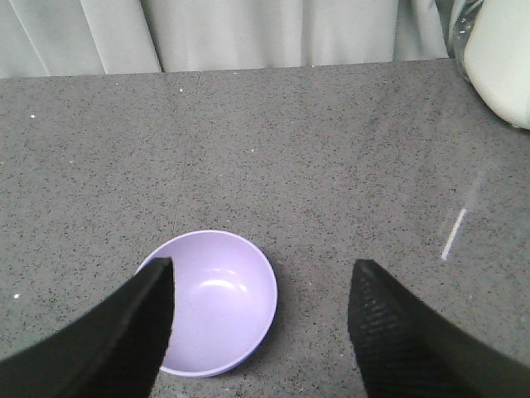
The left/right gap between the gripper fingers and the lavender bowl at (225, 281) measures 0.037 metres to the left.
Along the tool axis, the lavender bowl at (225, 281) sits beyond the tool tip by 0.252 metres.
